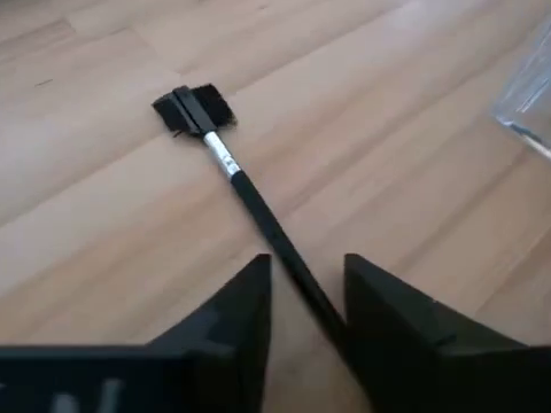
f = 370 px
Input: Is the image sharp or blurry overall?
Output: Blurry
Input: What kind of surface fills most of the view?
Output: It is a light wooden surface with visible grain.
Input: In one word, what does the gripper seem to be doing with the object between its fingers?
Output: Grasping
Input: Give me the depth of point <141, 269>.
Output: 3.5 inches
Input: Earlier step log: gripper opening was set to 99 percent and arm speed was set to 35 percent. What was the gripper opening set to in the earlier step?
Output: The gripper opening was set to 99 percent.
